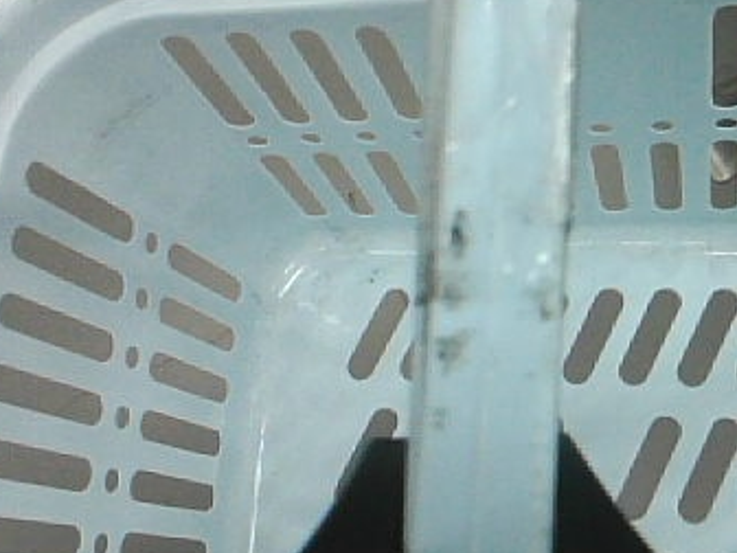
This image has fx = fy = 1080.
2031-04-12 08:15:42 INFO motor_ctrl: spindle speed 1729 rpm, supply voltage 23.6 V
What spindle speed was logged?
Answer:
The logged spindle speed was 1729 rpm.
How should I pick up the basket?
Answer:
Hold it by the rim with a firm grip and lift it steadily.
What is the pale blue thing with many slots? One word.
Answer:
Basket
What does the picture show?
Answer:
A close view into a pale blue plastic basket with slotted sides, with a smudged, pale bar running down in front of it.
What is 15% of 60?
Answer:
It is 9.
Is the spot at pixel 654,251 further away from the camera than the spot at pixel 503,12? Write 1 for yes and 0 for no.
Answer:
1
